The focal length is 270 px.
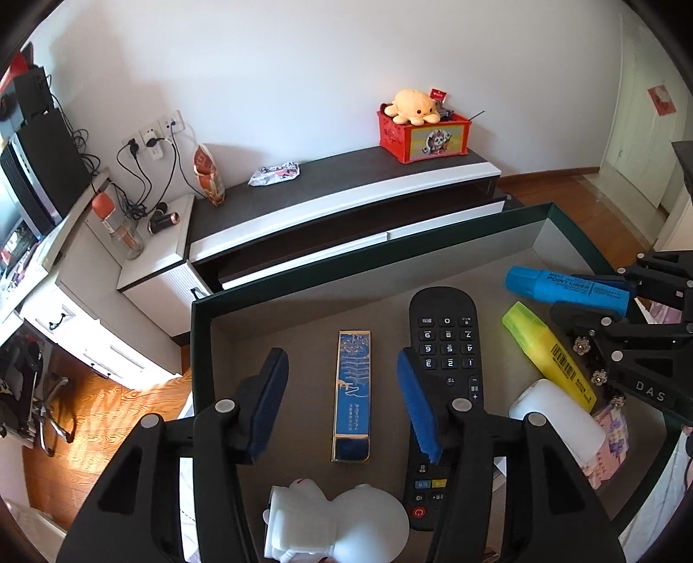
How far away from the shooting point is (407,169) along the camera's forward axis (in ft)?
2.902

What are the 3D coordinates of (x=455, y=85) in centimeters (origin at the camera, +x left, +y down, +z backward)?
(-52.4, -90.9, -87.9)

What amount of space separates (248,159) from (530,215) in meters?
1.001

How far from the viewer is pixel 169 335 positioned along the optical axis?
931 millimetres

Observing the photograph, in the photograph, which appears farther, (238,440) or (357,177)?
(357,177)

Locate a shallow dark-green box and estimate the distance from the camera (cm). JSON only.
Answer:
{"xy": [303, 286], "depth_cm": 15.5}

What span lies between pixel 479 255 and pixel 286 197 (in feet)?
2.520

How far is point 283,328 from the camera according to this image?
178 millimetres

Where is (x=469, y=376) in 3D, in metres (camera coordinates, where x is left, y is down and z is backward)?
(-0.074, 0.053, -0.134)

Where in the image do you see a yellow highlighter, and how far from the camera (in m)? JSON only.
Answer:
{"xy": [548, 355], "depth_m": 0.130}

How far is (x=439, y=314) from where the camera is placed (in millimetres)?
158

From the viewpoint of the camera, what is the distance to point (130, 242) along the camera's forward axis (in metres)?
0.684

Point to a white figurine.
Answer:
[334,524]

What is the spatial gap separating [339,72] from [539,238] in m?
0.946

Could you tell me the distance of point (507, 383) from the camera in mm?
141

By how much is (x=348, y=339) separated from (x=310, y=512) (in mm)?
101

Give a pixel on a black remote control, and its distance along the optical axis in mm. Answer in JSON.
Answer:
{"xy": [446, 368], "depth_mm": 139}

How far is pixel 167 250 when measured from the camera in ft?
2.338

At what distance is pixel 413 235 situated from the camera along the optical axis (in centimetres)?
15.1

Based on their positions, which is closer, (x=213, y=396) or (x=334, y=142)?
(x=213, y=396)

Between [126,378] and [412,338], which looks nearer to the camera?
[412,338]
